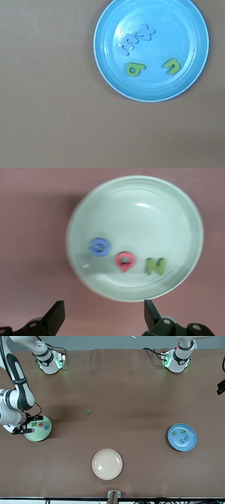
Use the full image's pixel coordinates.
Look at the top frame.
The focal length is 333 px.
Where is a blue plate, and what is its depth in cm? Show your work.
Location: (187, 20)
Edge pixels: (93, 43), (209, 43)
Apparent size = 209 - 93 = 116 px
Actual size: about 20.1 cm
Depth = focal length * actual size / apparent size = 333 * 20.1 / 116 = 57.7 cm
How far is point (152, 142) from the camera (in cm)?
63.2
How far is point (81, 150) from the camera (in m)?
0.641
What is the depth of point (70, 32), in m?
0.600
